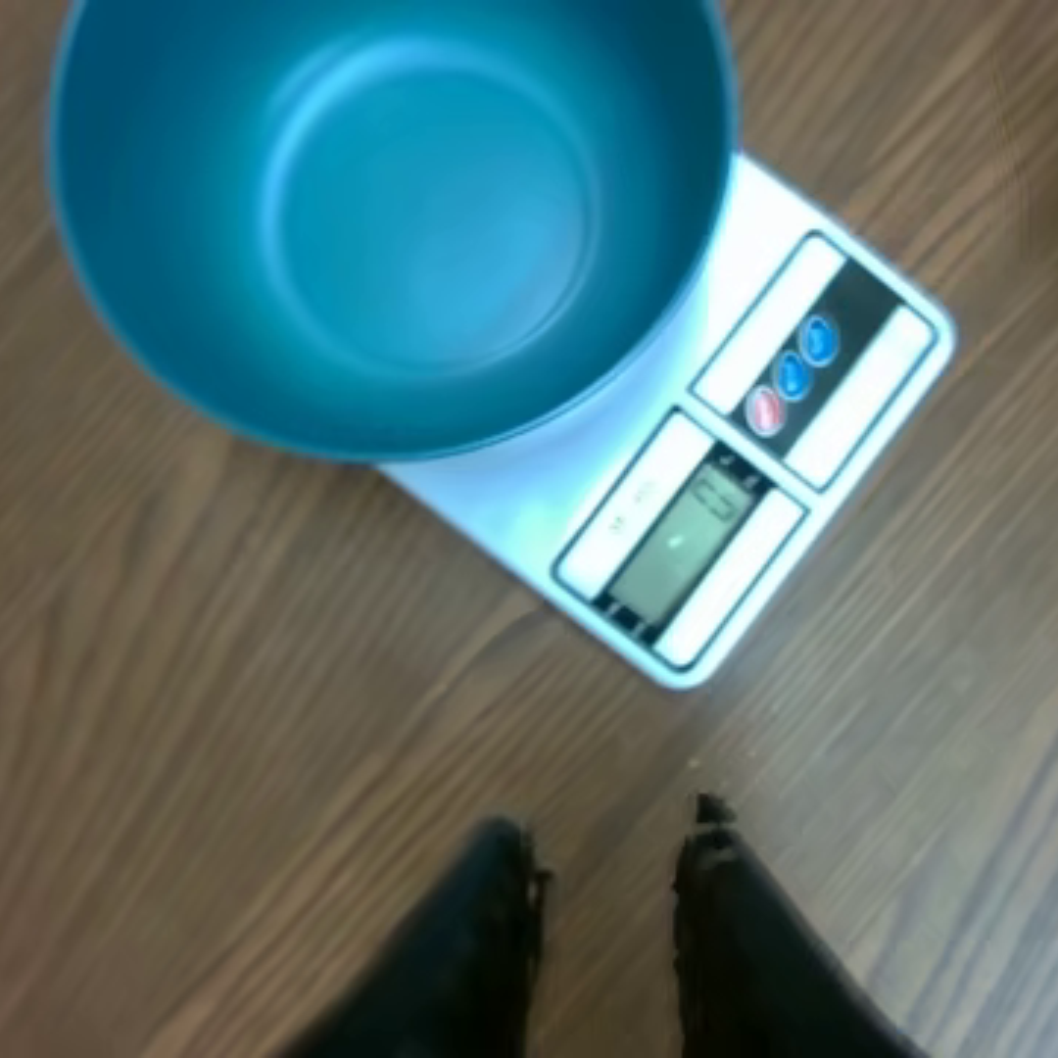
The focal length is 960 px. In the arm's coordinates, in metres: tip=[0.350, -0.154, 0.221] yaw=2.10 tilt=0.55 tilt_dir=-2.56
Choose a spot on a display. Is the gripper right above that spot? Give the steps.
Display: pixel (703, 518)
Going straight down, the gripper lands at: (633, 693)
Error right in the image ~ 0.022 m
Error up in the image ~ 0.057 m
Image right, in the arm's axes = (cos(yaw), sin(yaw)) = (cos(2.10), sin(2.10)) = (-0.505, 0.863)
Image up, in the arm's axes = (-sin(yaw), cos(yaw)) = (-0.863, -0.505)
Move = error right * image right + error up * image up = 0.022 * (-0.505, 0.863) + 0.057 * (-0.863, -0.505) = (-0.060, -0.010) m
Goal = tip + move = (0.350, -0.154) + (-0.060, -0.010) = (0.290, -0.164) m
Distance to move = sqrt((-0.060)**2 + (-0.010)**2) = 0.061 m
Lined up (within 0.02 m)? 0.061 >= 0.02, so no
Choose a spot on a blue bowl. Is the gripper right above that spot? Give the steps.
Blue bowl: pixel (389, 189)
Going straight down, the gripper lands at: (633, 693)
Error right in the image ~ -0.076 m
Error up in the image ~ 0.155 m
Image right, in the arm's axes = (cos(yaw), sin(yaw)) = (cos(2.10), sin(2.10)) = (-0.505, 0.863)
Image up, in the arm's axes = (-sin(yaw), cos(yaw)) = (-0.863, -0.505)
Move = error right * image right + error up * image up = -0.076 * (-0.505, 0.863) + 0.155 * (-0.863, -0.505) = (-0.095, -0.144) m
Goal = tip + move = (0.350, -0.154) + (-0.095, -0.144) = (0.255, -0.298) m
Distance to move = sqrt((-0.095)**2 + (-0.144)**2) = 0.173 m
Lined up (within 0.02 m)? 0.173 >= 0.02, so no
